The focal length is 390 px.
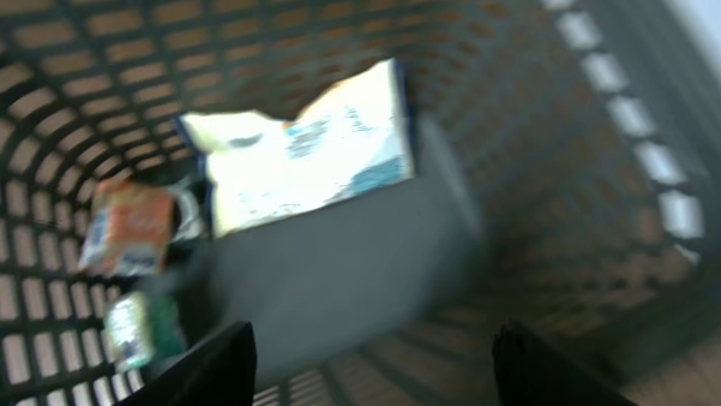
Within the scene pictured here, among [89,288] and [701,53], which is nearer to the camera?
[701,53]

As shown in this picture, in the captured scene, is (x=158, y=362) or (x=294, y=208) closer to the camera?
(x=158, y=362)

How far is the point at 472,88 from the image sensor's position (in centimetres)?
37.2

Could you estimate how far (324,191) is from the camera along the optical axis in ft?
1.226

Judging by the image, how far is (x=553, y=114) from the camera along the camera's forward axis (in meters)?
0.297

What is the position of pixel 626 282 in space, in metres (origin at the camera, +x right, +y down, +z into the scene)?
(0.167, 0.050, 0.236)

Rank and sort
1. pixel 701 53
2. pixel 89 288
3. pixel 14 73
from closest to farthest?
pixel 701 53
pixel 14 73
pixel 89 288

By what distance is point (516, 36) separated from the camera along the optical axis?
0.998 ft

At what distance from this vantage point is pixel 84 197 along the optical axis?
0.330 meters

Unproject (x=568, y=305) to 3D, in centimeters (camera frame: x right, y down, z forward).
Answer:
(13.8, 6.8, 25.3)

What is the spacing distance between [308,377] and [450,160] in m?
0.264

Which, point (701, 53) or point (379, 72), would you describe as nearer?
point (701, 53)

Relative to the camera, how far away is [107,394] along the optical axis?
0.272 meters

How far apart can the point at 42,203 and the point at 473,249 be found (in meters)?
0.374

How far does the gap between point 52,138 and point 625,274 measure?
0.407 m

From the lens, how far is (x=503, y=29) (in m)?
0.311

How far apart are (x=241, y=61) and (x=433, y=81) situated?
7.81 inches

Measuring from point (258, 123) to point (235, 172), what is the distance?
0.173ft

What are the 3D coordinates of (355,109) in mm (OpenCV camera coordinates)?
(-4, -87, 364)

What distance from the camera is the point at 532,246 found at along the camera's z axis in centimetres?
35.8

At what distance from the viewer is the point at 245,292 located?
0.372 m

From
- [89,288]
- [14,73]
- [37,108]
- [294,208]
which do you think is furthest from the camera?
[294,208]

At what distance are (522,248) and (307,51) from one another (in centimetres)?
26.4
